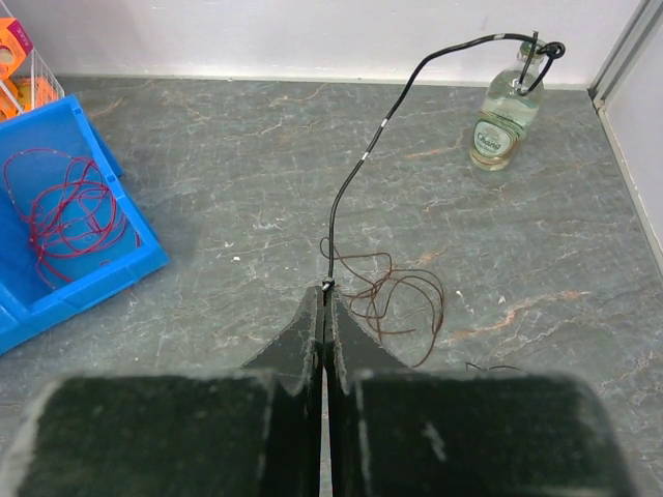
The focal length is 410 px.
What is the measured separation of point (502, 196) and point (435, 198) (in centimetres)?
8.9

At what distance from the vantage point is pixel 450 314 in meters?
0.449

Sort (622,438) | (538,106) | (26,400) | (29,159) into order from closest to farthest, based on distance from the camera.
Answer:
(622,438)
(26,400)
(538,106)
(29,159)

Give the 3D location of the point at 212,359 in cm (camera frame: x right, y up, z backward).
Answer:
(-12.4, -11.8, -43.0)

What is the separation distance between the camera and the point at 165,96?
0.668m

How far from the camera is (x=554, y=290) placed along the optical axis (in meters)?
0.460

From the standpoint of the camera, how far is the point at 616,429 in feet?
1.251

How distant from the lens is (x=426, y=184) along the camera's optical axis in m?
0.548

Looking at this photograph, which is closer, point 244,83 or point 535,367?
point 535,367

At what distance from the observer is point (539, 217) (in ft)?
1.687

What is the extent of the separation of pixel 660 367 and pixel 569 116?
1.255 feet

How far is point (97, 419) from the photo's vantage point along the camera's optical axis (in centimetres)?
3.2

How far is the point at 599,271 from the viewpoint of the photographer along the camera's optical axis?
47.0 centimetres

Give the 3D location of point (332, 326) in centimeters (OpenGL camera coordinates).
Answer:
(0.1, -2.0, -10.6)

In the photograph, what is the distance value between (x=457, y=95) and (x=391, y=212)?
263 mm

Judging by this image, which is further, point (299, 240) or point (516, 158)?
point (516, 158)

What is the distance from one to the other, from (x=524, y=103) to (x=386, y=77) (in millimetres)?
277
